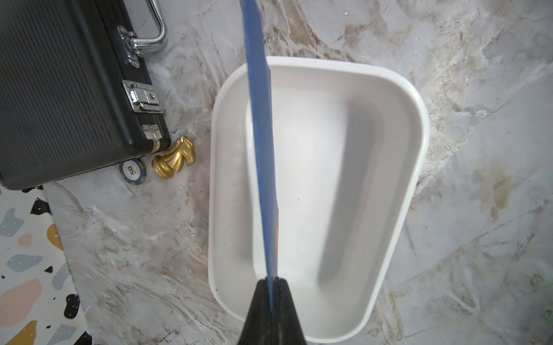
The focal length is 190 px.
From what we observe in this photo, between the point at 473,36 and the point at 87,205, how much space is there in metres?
0.504

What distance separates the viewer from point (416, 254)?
0.227 metres

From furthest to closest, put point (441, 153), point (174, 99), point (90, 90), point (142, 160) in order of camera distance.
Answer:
point (142, 160)
point (174, 99)
point (441, 153)
point (90, 90)

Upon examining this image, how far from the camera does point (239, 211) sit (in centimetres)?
23.7

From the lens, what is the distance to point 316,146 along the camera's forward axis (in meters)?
0.216

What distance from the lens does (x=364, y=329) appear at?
26.7 cm

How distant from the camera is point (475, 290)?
0.225 meters

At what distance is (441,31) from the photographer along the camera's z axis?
0.172 m

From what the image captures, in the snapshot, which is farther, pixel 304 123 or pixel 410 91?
pixel 304 123

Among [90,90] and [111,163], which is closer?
[90,90]

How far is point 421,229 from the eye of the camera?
0.719 feet

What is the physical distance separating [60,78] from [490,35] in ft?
1.261

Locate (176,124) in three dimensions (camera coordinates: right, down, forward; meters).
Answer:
(-0.118, -0.064, 0.238)

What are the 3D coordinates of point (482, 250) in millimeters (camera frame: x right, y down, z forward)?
(231, 73, 213)

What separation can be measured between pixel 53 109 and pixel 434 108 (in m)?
0.372

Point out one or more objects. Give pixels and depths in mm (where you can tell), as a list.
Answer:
- navy-blue paper envelope (260, 143)
- shallow white plastic storage box (420, 125): 139 mm

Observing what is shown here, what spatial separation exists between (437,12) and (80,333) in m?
0.695

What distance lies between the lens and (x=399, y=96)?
143mm
